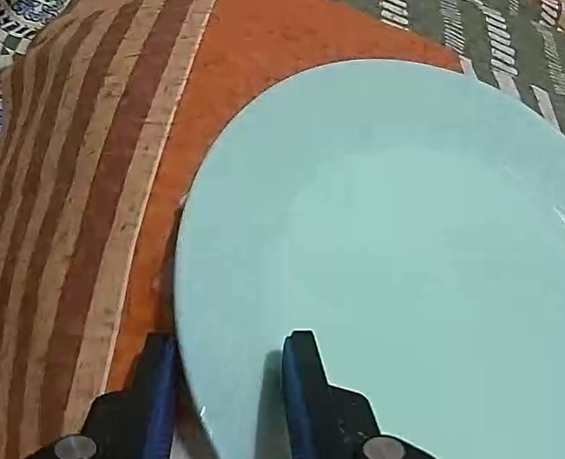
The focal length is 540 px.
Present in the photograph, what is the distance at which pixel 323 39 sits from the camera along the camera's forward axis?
204 mm

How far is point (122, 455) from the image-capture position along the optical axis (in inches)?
3.10

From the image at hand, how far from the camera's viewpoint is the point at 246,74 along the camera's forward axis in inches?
7.10

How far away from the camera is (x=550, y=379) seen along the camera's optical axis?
148 mm

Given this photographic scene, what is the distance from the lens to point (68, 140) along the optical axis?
17.6 cm

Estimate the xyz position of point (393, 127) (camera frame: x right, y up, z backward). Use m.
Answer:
(0.037, 0.034, -0.173)

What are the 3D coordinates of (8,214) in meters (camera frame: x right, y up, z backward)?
(-0.105, 0.005, -0.186)

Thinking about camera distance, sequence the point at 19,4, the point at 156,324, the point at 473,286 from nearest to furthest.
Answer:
the point at 156,324, the point at 473,286, the point at 19,4

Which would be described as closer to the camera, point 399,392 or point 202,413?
point 202,413

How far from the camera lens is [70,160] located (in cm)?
17.0

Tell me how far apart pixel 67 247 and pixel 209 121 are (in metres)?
0.059

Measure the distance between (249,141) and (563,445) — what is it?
13.1cm

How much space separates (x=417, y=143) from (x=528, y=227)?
0.051 meters

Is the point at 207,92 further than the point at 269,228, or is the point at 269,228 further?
the point at 207,92

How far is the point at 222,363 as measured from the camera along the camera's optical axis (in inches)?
4.47

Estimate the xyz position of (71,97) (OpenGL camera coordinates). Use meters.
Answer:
(-0.080, 0.050, -0.188)

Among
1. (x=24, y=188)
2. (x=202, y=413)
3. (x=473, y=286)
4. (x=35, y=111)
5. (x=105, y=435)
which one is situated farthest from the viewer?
(x=35, y=111)

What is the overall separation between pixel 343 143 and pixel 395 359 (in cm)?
6.8

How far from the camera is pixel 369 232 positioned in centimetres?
15.4

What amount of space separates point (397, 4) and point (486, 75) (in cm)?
5.5

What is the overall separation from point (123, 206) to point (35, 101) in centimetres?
10.5

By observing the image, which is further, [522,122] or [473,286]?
[522,122]

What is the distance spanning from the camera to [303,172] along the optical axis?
0.153m
